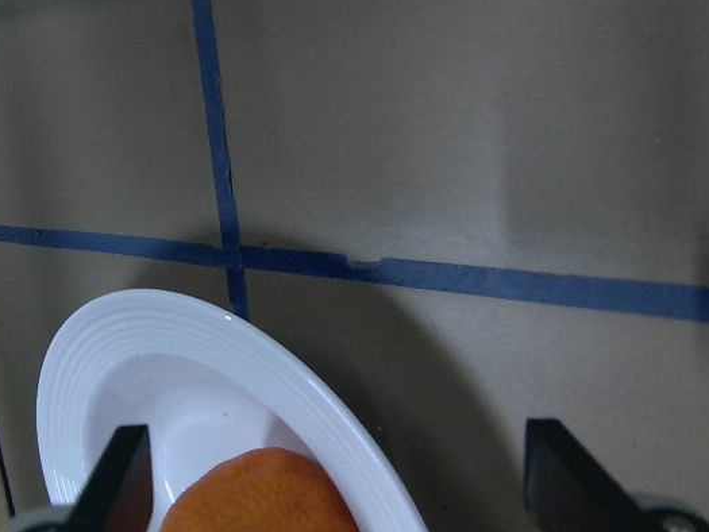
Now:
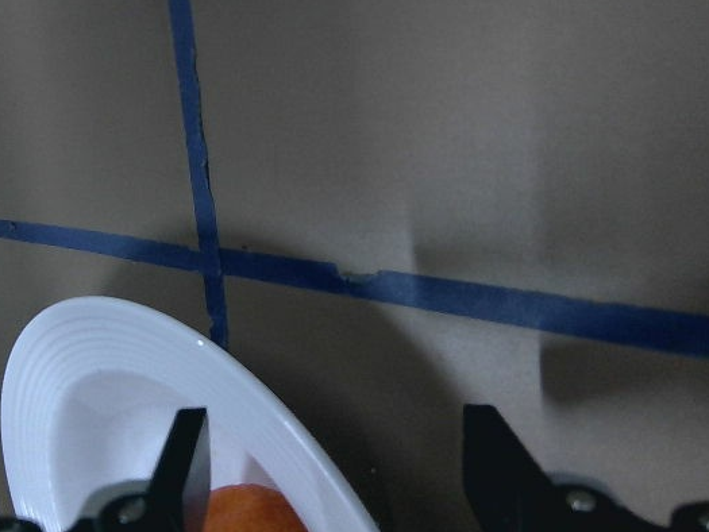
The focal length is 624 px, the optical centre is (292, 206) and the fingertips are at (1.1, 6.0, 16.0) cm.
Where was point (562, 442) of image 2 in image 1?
[535, 391]
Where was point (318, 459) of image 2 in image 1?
[342, 413]
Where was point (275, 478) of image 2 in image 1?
[300, 433]
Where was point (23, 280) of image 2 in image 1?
[47, 284]
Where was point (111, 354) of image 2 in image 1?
[148, 339]
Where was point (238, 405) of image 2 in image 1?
[267, 372]
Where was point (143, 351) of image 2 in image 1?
[180, 334]
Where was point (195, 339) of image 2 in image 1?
[228, 318]
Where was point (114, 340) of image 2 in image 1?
[152, 327]
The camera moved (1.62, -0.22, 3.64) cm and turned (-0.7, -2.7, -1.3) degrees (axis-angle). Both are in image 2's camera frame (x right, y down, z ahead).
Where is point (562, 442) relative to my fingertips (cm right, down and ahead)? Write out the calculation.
Match in image 1: (535, 391)
Lens distortion: small
Without the rotation = (535, 391) rotated by (0.7, 2.7, 1.3) degrees = (564, 392)
Disparity in y = 392 − 442 = -50 px
Pixels from centre = 392 − 206 = 186 px
Depth = (focal length × move down − pixels from centre × move ahead) ÷ disparity = (624 × (-0.22) − 186 × 3.64) ÷ (-50) = (-137.28 − 677.04) ÷ (-50) = -814.32 ÷ (-50) = 16.3 cm
Right of the camera = (x − centre x) × depth ÷ focal length = (562 − 292) × 16.3 ÷ 624 = 7.1 cm
Down from the camera = (y − centre y) × depth ÷ focal length = (442 − 206) × 16.3 ÷ 624 = 6.2 cm
Offset = (right, down, depth) − fingertips = (7.1, 6.2, 16.3) − (1.1, 6.0, 16.0) = (6.0, 0.2, 0.3) cm
Is that point where the fingertips would close? no
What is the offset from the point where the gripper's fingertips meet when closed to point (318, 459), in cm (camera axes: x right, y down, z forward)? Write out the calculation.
Match in image 1: (342, 413)
Lens distortion: small
Without the rotation = (342, 413) rotated by (0.7, 2.7, 1.3) degrees = (367, 407)
Disparity in y = 407 − 459 = -52 px
Pixels from centre = 407 − 206 = 201 px
Depth = (focal length × move down − pixels from centre × move ahead) ÷ disparity = (624 × (-0.22) − 201 × 3.64) ÷ (-52) = (-137.28 − 731.64) ÷ (-52) = -868.92 ÷ (-52) = 16.7 cm
Right of the camera = (x − centre x) × depth ÷ focal length = (318 − 292) × 16.7 ÷ 624 = 0.7 cm
Down from the camera = (y − centre y) × depth ÷ focal length = (459 − 206) × 16.7 ÷ 624 = 6.8 cm
Offset = (right, down, depth) − fingertips = (0.7, 6.8, 16.7) − (1.1, 6.0, 16.0) = (-0.4, 0.8, 0.7) cm
Is that point where the fingertips would close? maybe
